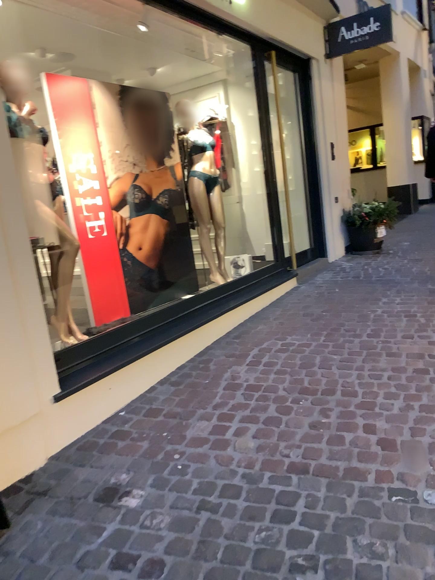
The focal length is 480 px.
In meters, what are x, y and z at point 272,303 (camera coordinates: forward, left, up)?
(4.23, -0.49, -0.18)

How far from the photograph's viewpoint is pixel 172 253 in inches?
170

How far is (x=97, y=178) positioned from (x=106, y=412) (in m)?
1.81

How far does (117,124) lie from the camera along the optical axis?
3.78 m

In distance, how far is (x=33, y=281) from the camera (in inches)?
88.3

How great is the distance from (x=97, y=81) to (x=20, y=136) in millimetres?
2033

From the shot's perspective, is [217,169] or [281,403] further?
[217,169]

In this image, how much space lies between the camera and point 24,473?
7.01ft

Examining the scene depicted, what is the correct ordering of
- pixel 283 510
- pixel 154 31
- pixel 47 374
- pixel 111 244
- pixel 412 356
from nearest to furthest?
pixel 283 510
pixel 47 374
pixel 412 356
pixel 111 244
pixel 154 31

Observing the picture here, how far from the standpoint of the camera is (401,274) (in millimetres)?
4625

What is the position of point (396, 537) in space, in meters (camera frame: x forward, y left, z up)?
(1.55, -0.58, -0.81)

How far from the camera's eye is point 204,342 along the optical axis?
134 inches

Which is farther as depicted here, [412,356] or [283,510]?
[412,356]

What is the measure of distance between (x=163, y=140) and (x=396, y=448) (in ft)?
10.4

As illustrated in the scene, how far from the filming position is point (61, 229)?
3.08 m

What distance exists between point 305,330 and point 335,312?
43cm

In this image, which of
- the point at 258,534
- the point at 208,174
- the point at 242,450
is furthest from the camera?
the point at 208,174

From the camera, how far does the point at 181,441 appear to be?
2266 mm

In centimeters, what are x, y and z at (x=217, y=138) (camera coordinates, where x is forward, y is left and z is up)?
(461, -1, 139)

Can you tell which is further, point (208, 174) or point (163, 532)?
point (208, 174)

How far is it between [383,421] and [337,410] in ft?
0.75

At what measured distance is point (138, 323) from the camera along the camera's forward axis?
10.3ft

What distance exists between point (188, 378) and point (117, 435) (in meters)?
0.67
